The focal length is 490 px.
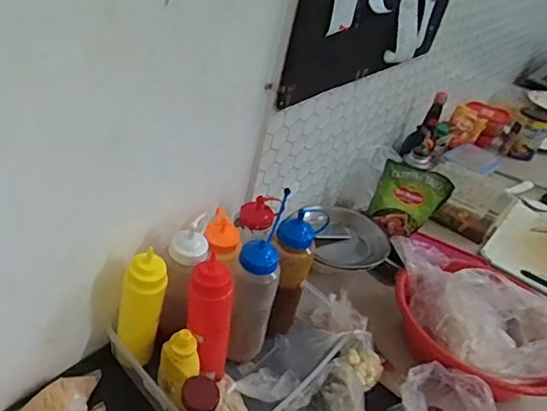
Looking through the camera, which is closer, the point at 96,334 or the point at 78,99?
the point at 78,99

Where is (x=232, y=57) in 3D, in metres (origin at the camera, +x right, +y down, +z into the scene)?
(-0.062, -0.217, 0.711)

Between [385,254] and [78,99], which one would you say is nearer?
[78,99]

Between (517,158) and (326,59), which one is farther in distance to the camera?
(517,158)

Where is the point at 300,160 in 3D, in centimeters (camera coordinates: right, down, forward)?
(5.0, -9.6, 105.7)

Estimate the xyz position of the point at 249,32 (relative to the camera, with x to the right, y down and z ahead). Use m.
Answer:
(-0.039, -0.254, 0.716)

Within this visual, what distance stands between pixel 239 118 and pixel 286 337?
0.402 meters

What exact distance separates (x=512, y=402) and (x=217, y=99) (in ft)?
2.243

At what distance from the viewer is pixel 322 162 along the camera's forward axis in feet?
3.755

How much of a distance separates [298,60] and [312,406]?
57.7 centimetres

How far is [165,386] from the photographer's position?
0.762 m

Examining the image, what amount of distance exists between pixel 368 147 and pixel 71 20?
0.909 meters

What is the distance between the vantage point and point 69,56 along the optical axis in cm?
51.0

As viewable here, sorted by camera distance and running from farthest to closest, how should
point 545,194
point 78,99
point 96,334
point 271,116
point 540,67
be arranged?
point 540,67, point 545,194, point 271,116, point 96,334, point 78,99

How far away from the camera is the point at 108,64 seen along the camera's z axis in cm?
53.6

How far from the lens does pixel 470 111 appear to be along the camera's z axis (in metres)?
1.729

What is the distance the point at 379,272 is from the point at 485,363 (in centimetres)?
32.1

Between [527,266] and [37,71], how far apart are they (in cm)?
128.4

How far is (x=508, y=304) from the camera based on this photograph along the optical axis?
0.997m

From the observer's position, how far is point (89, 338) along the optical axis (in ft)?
2.500

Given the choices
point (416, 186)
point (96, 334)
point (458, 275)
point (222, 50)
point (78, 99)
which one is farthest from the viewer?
point (416, 186)

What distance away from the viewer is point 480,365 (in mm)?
898

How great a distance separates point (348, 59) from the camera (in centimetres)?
94.7
